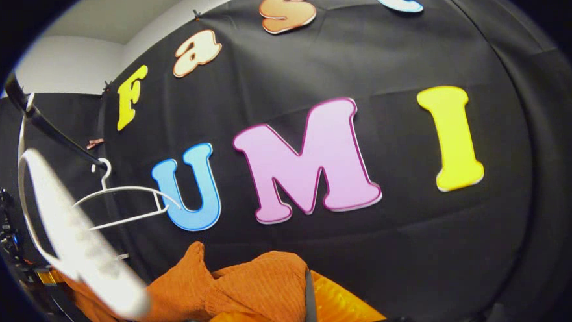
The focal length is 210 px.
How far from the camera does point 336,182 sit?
48.4cm

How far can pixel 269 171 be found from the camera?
54.6cm

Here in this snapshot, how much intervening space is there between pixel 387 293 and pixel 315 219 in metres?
0.33

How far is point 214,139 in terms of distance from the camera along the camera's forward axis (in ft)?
2.00

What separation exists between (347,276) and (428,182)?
0.35 meters

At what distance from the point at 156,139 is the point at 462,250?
1.10 metres

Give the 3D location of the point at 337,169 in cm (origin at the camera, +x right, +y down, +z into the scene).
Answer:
(12.2, 2.1, 48.4)

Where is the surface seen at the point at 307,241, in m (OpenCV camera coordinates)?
(0.055, 0.235, 0.499)

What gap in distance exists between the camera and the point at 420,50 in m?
0.42

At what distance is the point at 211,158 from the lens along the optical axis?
61.1 centimetres

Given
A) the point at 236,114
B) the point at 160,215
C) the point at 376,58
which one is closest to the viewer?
the point at 376,58

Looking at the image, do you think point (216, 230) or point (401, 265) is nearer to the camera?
point (401, 265)

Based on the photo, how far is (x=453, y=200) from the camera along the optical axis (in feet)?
1.27

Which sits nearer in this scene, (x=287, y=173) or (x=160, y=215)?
(x=287, y=173)

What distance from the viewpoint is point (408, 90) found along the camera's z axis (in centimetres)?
43.2

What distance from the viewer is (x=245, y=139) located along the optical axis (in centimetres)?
57.4

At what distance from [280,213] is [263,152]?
0.19 m

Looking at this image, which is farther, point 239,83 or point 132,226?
point 132,226

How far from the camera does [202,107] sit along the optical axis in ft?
2.06

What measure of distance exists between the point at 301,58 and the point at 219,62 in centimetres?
28.9

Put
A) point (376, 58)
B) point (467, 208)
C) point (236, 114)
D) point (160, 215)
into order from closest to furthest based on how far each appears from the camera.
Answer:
point (467, 208) < point (376, 58) < point (236, 114) < point (160, 215)

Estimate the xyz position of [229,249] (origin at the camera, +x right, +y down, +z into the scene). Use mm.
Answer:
(-181, 311, 578)

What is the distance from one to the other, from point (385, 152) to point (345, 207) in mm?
177
